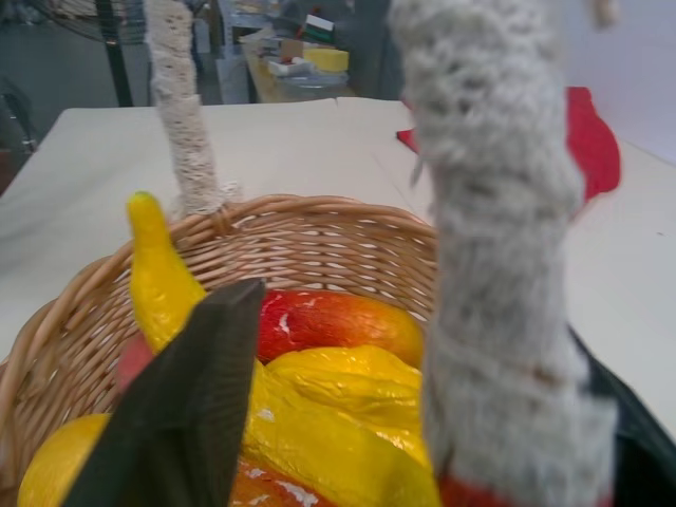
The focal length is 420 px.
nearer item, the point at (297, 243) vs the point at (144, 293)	The point at (144, 293)
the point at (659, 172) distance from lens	505 millimeters
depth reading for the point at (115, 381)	180 millimeters
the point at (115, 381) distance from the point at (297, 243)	108 millimeters
